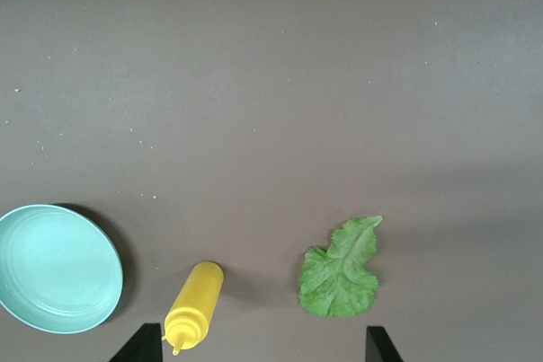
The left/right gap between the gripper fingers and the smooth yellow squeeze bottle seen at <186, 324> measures 0.094 metres left.
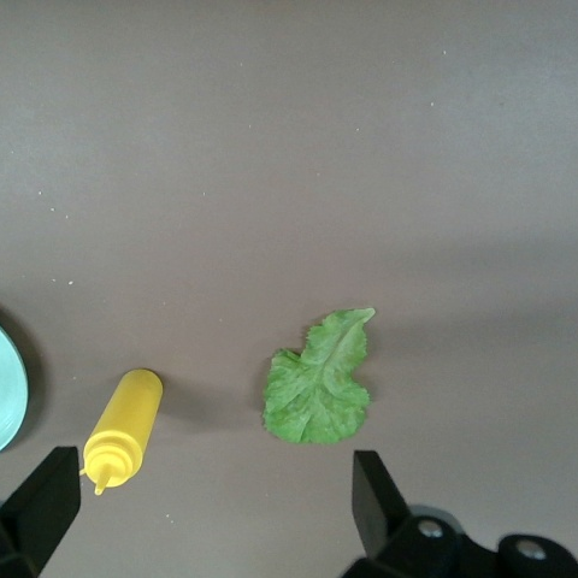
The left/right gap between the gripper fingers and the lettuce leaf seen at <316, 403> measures 0.084 metres right.
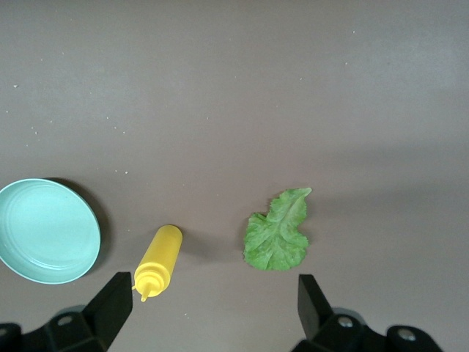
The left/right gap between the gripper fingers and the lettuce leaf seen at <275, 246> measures 0.084 metres right.
